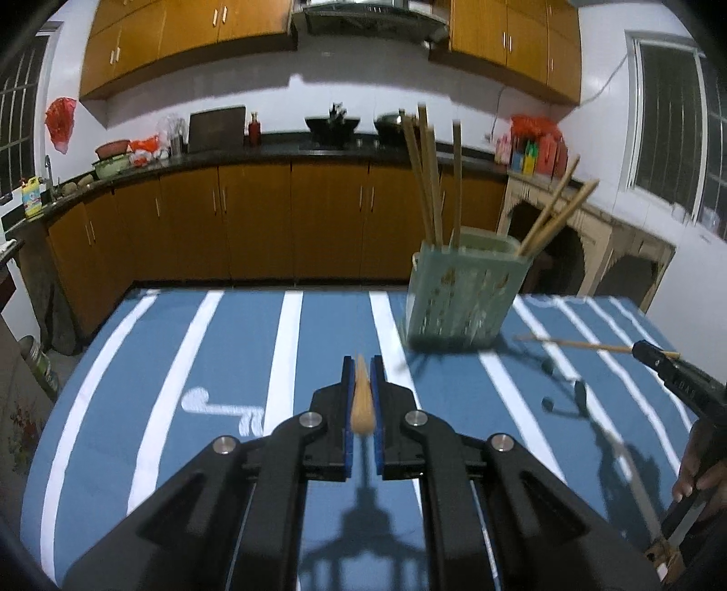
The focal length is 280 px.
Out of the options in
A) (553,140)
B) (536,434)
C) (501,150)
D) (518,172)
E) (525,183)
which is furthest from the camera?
(501,150)

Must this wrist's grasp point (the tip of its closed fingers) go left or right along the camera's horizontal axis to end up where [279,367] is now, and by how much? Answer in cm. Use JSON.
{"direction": "left", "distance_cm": 9.7}

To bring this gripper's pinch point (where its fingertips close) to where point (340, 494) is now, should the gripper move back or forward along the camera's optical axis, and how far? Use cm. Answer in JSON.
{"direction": "forward", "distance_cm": 6.1}

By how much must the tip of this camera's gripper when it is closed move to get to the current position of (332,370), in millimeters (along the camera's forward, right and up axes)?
(181, -35, -50)

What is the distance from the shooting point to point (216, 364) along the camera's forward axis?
297 mm

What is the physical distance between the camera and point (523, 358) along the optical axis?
347 millimetres

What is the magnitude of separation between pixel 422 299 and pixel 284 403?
18.7cm

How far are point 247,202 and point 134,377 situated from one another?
123.5 cm

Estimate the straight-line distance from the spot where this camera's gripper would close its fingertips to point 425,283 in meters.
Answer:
0.184

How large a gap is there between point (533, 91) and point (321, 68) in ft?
5.142

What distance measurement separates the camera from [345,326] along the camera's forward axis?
1.252 feet

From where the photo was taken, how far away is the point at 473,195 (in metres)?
1.405

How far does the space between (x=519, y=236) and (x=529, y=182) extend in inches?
17.87

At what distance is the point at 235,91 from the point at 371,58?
0.942 meters

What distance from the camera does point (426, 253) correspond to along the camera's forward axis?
0.899 feet

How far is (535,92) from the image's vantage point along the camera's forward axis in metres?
1.391

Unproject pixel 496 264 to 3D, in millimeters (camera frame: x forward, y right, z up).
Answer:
(277, 144, 35)

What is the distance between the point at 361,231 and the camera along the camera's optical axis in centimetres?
147.1

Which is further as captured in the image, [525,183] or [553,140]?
[553,140]

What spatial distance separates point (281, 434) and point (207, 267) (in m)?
1.672

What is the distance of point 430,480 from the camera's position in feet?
0.187

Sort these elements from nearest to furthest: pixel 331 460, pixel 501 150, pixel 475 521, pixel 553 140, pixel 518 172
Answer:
pixel 475 521
pixel 331 460
pixel 518 172
pixel 553 140
pixel 501 150

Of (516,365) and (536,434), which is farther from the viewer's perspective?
(516,365)

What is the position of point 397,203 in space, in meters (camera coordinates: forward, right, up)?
(1.405, 0.179, 0.487)

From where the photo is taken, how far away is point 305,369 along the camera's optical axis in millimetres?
310

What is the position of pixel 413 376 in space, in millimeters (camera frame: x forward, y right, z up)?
(314, 59, -94)

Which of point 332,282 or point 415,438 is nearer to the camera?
point 415,438
